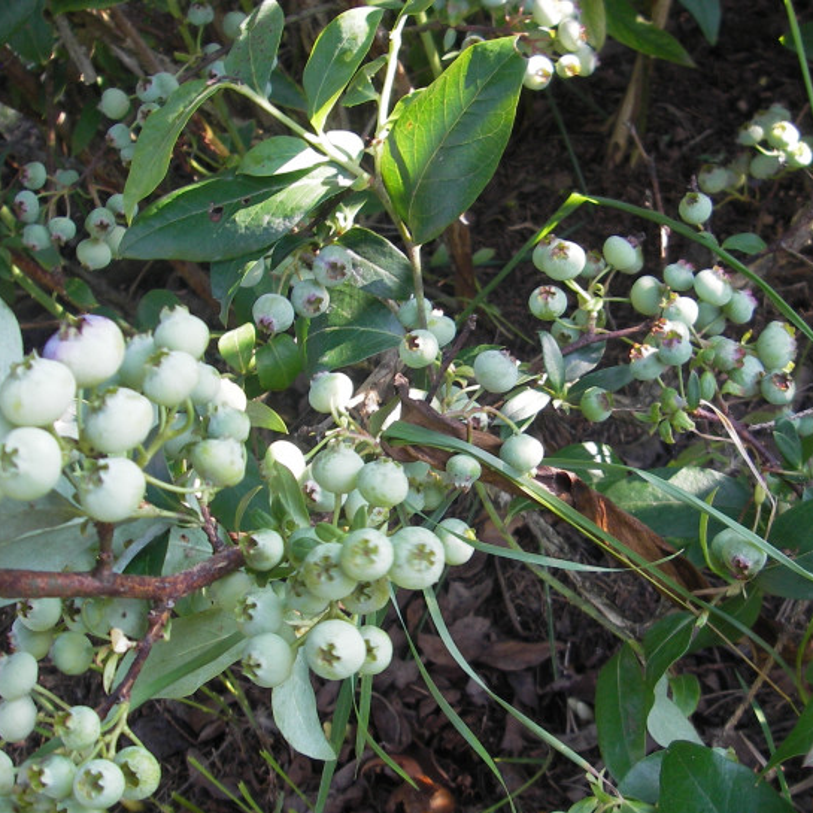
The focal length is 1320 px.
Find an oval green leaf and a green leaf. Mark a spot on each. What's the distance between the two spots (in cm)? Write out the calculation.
Oval green leaf: at (452, 137), depth ≈ 27.1 cm
Green leaf: at (225, 217), depth ≈ 28.2 cm
Difference across the image ≈ 5.1 cm
Depth difference = 28.2 − 27.1 = 1.1 cm
Total distance = √(difference across the image² + depth difference²) = √(5.1² + 1.1²) = 5.2 cm
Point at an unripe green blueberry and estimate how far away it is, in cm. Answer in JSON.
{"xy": [36, 391], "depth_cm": 19.6}
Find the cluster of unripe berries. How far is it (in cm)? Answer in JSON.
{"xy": [61, 225], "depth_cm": 35.7}
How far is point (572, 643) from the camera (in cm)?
39.1
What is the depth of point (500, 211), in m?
0.468
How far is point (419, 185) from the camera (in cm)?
27.5
